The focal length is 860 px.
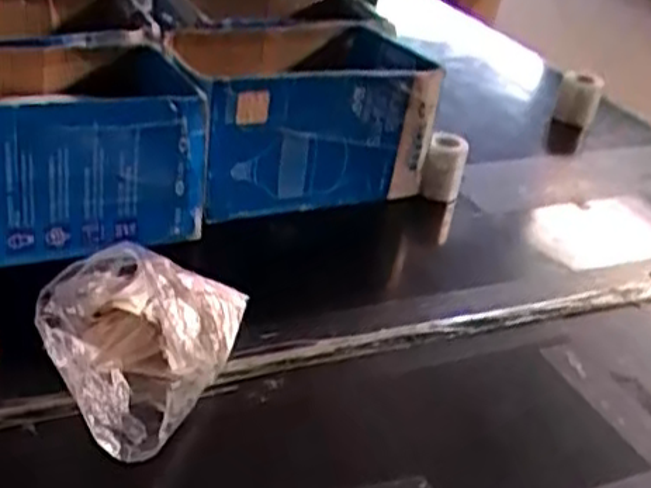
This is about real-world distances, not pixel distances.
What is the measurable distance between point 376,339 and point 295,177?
24.6cm

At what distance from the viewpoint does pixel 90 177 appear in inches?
31.30

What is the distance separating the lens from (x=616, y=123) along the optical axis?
135.5 centimetres

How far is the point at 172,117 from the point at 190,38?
0.694 feet

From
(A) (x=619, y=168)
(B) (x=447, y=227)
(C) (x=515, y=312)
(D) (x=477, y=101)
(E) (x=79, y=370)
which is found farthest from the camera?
(D) (x=477, y=101)

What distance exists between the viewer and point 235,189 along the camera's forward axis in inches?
35.16

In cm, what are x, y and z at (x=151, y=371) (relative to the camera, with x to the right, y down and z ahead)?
(-13.8, 10.2, 67.4)

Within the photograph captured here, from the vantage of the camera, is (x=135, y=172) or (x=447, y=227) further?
(x=447, y=227)

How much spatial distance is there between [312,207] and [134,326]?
0.334 metres

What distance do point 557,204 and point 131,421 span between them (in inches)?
25.69

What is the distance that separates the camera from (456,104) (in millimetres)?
1350

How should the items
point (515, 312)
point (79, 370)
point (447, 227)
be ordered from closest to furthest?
point (79, 370)
point (515, 312)
point (447, 227)

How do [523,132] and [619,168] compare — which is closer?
[619,168]

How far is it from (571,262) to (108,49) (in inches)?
21.89

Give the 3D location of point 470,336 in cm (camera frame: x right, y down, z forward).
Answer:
(13.2, 8.5, 78.8)

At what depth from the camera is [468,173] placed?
105.2 centimetres

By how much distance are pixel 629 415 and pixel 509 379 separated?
10.2cm

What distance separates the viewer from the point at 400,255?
41.29 inches

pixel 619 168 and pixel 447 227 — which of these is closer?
pixel 447 227

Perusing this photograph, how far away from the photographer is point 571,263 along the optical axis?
933mm

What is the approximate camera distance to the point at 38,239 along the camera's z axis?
78.7 cm

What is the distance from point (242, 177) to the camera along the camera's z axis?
2.941 feet

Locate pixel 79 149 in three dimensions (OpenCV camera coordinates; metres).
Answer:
(-0.228, -0.087, 0.786)
